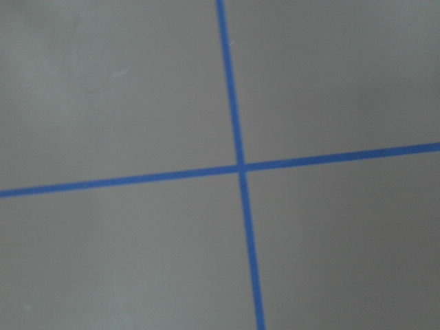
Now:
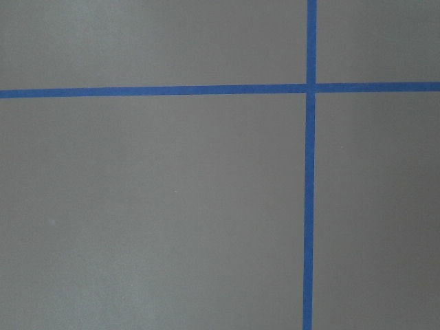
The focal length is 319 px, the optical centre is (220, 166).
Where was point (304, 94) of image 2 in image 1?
[237, 174]
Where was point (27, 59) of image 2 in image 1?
out of view
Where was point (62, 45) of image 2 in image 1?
[25, 149]
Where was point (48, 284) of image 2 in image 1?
out of view
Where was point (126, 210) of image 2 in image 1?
[92, 291]
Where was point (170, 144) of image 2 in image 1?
[126, 227]
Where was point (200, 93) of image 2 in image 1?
[147, 180]
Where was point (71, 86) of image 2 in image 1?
[36, 185]
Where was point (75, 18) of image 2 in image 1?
[34, 126]
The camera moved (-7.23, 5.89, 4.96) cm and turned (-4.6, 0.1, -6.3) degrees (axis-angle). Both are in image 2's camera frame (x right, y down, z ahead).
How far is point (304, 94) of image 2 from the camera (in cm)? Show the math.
Same point in image 1: (237, 174)
Lens distortion: small
Corrected for the turn = (237, 174) rotated by (4.6, -0.1, 6.3) degrees = (237, 150)
Shift in x = 237 − 304 = -67 px
Pixels from centre = 237 − 220 = 17 px
Depth = (focal length × move right − pixels from centre × move ahead) ÷ shift = (319 × (-7.23) − 17 × 4.96) ÷ (-67) = (-2306.37 − 84.32) ÷ (-67) = -2390.69 ÷ (-67) = 35.7 cm
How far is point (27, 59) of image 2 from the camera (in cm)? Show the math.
Same point in image 1: out of view, so can't triangulate
Estimated depth ≈ 39.1 cm
